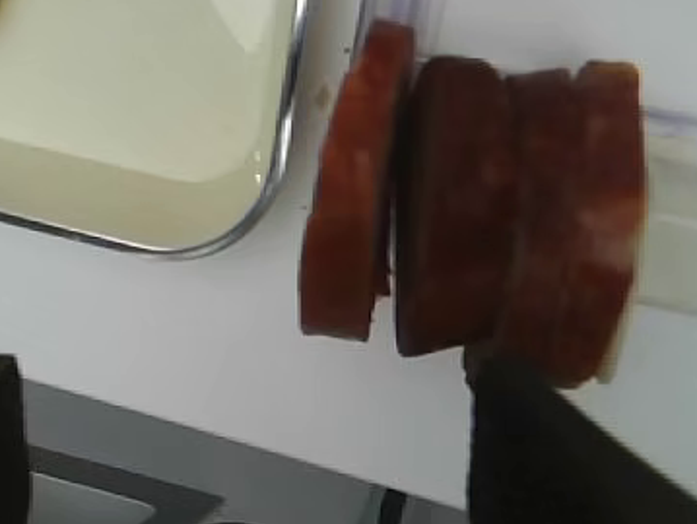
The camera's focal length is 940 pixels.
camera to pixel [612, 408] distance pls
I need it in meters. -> 0.240 meters
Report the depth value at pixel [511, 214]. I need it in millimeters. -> 166 millimeters
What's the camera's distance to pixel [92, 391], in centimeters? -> 26.5 centimeters
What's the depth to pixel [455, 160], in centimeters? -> 16.7 centimeters
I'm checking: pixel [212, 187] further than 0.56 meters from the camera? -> no
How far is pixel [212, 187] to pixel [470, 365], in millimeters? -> 79 millimeters
